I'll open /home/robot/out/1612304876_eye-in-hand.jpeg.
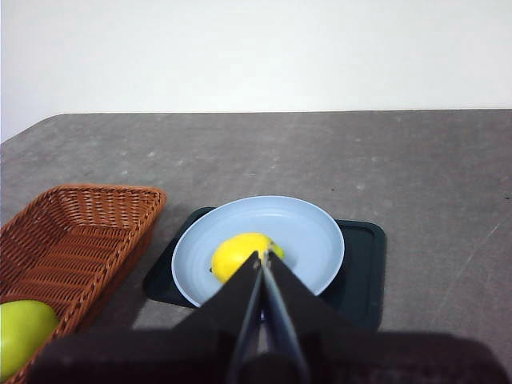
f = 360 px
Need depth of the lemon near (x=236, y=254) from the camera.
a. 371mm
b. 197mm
a.
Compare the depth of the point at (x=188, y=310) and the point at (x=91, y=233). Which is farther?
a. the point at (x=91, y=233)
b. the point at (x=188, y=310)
a.
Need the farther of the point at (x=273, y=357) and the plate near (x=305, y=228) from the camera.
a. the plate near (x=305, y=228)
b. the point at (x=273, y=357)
a.
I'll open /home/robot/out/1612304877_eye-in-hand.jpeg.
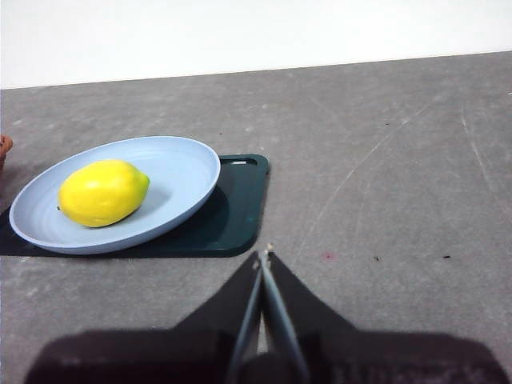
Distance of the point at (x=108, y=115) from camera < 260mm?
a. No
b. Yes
a.
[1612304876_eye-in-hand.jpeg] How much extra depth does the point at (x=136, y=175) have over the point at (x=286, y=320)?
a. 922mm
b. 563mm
b.
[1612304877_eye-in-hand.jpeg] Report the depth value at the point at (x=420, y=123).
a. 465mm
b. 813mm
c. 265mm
a.
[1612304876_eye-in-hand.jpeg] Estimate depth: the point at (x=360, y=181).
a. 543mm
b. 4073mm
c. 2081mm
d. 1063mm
a.
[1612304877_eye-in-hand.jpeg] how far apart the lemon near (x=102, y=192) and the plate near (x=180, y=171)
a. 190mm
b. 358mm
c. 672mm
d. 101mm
d.
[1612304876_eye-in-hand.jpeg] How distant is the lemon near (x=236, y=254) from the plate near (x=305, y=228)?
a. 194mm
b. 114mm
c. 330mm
b.
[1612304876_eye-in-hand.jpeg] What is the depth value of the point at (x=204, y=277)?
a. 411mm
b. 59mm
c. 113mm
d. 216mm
a.
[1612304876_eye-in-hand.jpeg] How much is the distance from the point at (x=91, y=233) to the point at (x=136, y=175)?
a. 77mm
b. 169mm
b.
